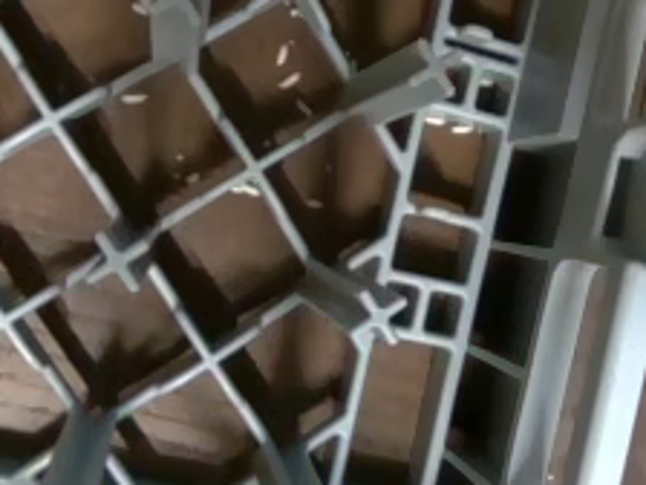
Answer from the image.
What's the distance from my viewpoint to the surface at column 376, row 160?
0.281 m

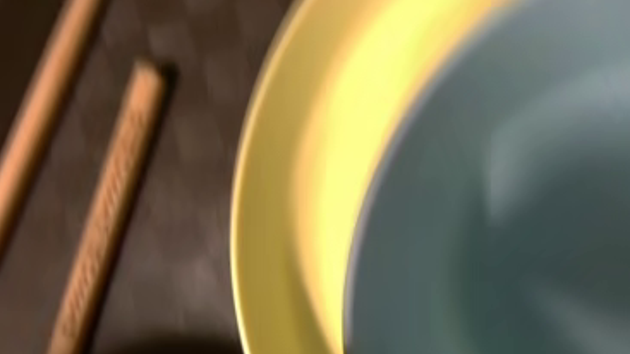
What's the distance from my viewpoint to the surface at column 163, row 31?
0.151 m

